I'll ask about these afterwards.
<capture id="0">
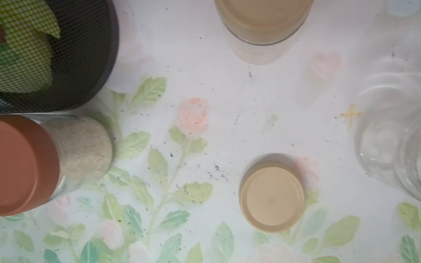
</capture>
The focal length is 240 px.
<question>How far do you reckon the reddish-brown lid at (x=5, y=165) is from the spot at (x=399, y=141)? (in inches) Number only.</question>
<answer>13.5</answer>
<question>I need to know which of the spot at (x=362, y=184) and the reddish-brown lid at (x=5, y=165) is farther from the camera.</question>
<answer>spot at (x=362, y=184)</answer>
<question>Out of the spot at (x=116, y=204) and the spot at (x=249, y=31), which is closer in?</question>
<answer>spot at (x=249, y=31)</answer>
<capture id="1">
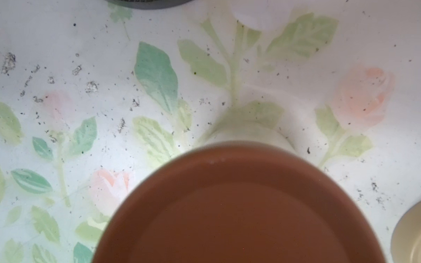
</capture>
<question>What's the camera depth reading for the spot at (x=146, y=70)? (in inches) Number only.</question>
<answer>7.6</answer>
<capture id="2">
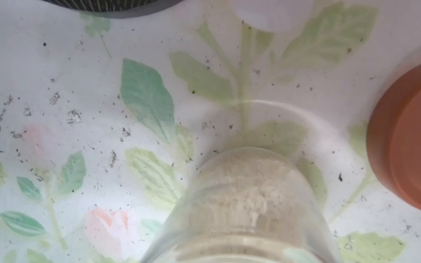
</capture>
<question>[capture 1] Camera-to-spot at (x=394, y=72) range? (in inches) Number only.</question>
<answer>6.5</answer>
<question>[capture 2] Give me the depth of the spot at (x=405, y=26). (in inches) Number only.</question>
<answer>4.7</answer>
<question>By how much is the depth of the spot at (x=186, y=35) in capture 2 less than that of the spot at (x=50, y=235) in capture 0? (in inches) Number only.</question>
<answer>8.2</answer>
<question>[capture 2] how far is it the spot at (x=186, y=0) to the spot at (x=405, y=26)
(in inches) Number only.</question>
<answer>4.9</answer>
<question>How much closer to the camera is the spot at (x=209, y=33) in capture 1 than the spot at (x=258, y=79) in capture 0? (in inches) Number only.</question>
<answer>4.4</answer>
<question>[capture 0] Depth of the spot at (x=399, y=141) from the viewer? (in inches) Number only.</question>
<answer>7.6</answer>
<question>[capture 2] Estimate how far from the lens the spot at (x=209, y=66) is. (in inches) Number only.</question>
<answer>5.8</answer>
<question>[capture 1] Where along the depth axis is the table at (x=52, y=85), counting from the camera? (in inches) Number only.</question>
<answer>8.2</answer>
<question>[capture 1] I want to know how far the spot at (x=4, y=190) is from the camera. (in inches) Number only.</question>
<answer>9.1</answer>
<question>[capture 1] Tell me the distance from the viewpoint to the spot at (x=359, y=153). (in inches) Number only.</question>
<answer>7.0</answer>
